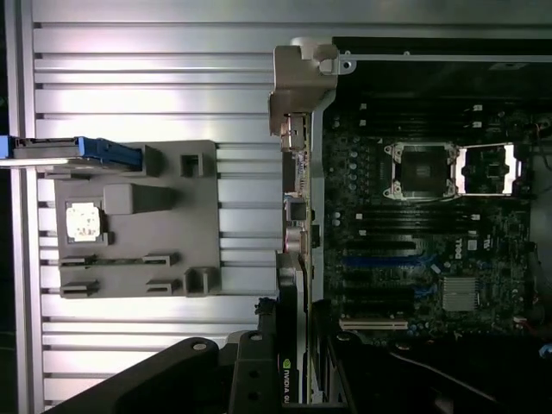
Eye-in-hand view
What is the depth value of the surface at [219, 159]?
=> ~45.7 cm
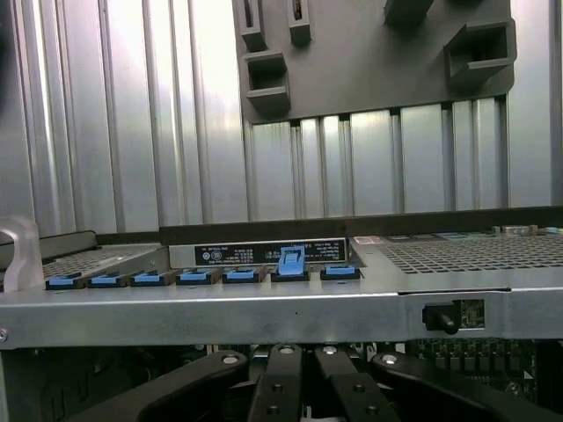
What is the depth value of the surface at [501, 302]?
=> ~11.3 cm
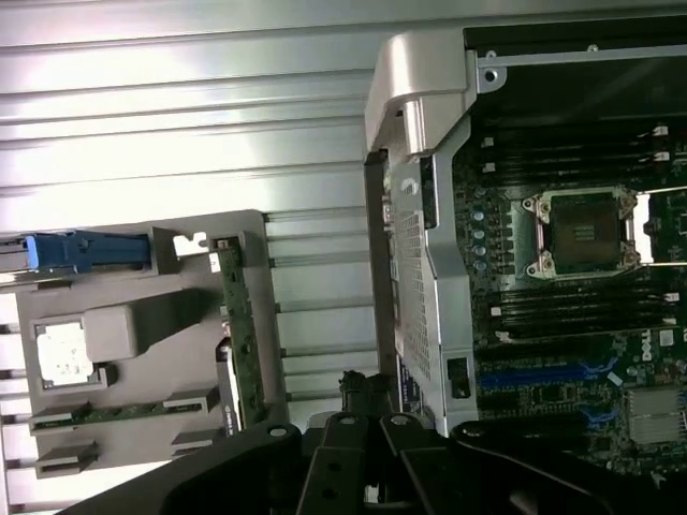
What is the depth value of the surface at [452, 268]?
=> ~20.7 cm
